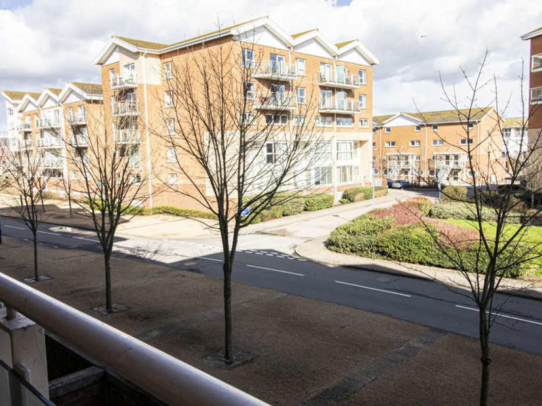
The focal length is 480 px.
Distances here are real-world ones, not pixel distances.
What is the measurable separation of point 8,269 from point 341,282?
13880 millimetres

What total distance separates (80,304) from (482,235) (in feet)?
38.7

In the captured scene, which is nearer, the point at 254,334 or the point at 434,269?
the point at 254,334

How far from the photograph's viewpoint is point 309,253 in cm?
2242

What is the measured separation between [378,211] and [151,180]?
63.7 ft

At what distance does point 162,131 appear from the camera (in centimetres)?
3665

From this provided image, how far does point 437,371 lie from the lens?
994 centimetres

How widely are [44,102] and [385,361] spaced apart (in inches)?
2107

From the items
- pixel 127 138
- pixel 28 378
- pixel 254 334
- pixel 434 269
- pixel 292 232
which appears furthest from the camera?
pixel 292 232

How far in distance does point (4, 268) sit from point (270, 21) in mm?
24182

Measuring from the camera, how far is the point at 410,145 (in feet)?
231

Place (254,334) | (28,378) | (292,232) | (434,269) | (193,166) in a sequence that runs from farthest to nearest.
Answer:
(193,166) → (292,232) → (434,269) → (254,334) → (28,378)

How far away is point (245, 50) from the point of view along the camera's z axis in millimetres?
30338

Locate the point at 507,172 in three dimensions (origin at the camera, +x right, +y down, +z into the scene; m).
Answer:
(3.87, -0.50, 7.93)

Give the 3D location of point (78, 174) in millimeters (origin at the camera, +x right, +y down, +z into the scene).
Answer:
(-16314, -2451, 40187)

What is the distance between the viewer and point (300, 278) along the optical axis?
18122mm

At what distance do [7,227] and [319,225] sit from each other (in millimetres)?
22388

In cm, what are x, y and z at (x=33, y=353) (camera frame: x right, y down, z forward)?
(-98, 62, 195)

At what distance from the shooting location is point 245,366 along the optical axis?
1011 cm

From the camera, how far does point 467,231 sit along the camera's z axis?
2052 cm

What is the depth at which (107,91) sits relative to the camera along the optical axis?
4076cm

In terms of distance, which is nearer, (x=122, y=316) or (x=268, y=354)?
(x=268, y=354)

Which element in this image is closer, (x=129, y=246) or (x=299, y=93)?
(x=129, y=246)
